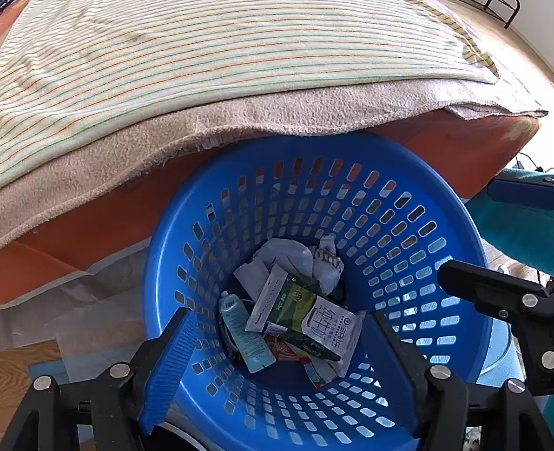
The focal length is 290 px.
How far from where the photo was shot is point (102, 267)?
269 mm

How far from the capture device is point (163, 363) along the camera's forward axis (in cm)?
7.8

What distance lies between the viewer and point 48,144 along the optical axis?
0.111 m

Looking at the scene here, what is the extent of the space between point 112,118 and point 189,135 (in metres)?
0.045

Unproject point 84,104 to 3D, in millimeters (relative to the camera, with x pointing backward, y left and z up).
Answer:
(-127, 110, 71)

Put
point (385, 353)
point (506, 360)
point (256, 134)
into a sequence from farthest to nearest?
point (506, 360), point (256, 134), point (385, 353)

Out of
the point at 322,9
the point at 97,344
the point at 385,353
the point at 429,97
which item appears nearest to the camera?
the point at 385,353

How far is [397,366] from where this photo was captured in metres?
0.073

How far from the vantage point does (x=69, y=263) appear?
8.69 inches

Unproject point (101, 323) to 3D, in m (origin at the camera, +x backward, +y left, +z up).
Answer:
(-0.345, 0.259, -0.140)

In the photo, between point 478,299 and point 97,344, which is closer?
point 478,299

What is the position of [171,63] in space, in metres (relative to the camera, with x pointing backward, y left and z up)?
(-0.145, 0.064, 0.099)

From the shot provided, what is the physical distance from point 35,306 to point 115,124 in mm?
412

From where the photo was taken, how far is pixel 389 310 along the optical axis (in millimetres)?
311

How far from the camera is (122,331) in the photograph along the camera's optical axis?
35.0cm

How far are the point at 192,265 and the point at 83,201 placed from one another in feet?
0.379

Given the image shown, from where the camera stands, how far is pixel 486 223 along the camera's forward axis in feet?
1.245

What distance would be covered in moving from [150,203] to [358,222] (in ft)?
0.705

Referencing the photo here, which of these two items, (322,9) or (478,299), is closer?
(478,299)

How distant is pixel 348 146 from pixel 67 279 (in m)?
0.315

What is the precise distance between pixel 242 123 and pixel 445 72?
17.7 centimetres

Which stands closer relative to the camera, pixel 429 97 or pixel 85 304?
pixel 429 97

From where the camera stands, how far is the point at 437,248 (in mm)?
230
